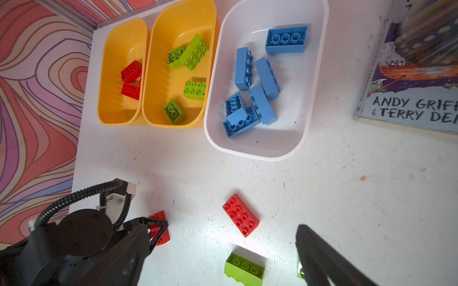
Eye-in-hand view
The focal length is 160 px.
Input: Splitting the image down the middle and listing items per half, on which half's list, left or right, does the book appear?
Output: Right
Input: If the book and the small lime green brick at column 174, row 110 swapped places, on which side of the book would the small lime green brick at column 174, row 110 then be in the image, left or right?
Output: Right
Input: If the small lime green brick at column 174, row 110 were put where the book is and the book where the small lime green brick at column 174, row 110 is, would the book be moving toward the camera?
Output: No
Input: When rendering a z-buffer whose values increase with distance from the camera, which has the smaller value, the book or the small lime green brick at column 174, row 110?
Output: The book
